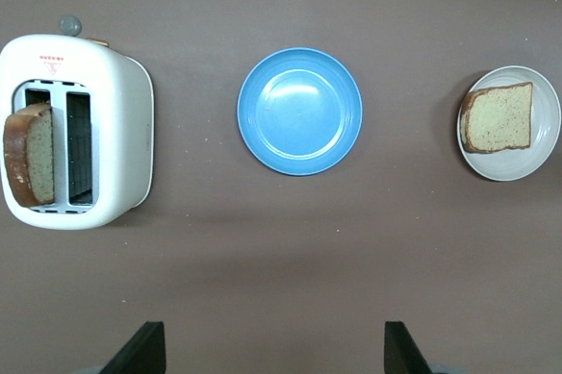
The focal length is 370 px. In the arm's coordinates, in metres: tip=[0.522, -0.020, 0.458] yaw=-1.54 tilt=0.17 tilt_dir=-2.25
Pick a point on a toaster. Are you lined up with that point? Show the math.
Toaster: at (98, 90)
Where the gripper would land: (257, 172)
Offset right in the image ≈ -0.176 m
Offset up in the image ≈ 0.123 m
Image right, in the arm's axes = (cos(yaw), sin(yaw)) = (cos(-1.54), sin(-1.54)) = (0.031, -1.000)
Image up, in the arm's axes = (-sin(yaw), cos(yaw)) = (1.000, 0.031)
Move = offset right · image right + offset up · image up = -0.176 · (0.031, -1.000) + 0.123 · (1.000, 0.031) = (0.118, 0.180) m
New position = tip + move = (0.522, -0.020) + (0.118, 0.180) = (0.640, 0.160) m
Length of the move = √(0.118² + 0.180²) = 0.215 m
Lined up (within 0.02 m)? 0.215 ≥ 0.02, so no
